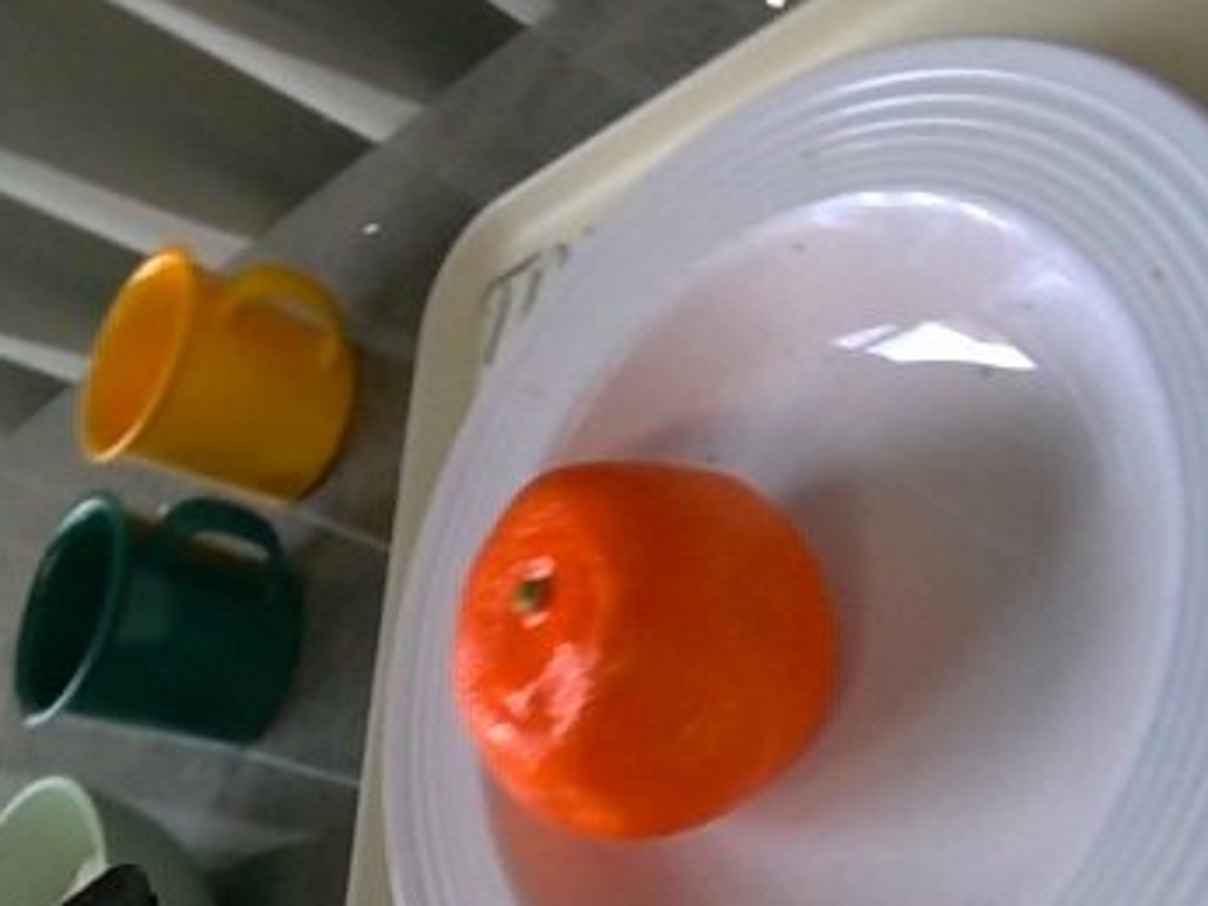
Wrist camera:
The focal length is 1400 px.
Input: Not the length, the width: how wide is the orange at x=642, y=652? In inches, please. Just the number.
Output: 2.8
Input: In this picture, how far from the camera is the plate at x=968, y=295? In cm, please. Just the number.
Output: 26.5
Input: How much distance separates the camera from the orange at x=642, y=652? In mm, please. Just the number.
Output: 242
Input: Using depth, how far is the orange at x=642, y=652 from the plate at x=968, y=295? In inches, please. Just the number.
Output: 3.7
